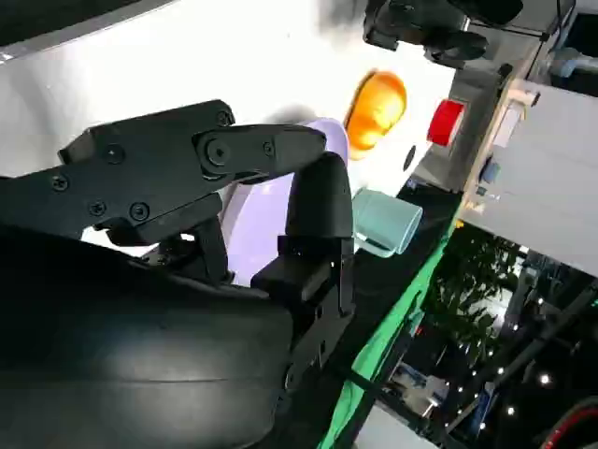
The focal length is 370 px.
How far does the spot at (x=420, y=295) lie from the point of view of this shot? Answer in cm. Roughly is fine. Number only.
124

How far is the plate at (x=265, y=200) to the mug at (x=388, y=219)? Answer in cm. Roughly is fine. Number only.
25

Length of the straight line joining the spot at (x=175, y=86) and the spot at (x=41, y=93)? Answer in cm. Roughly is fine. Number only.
7

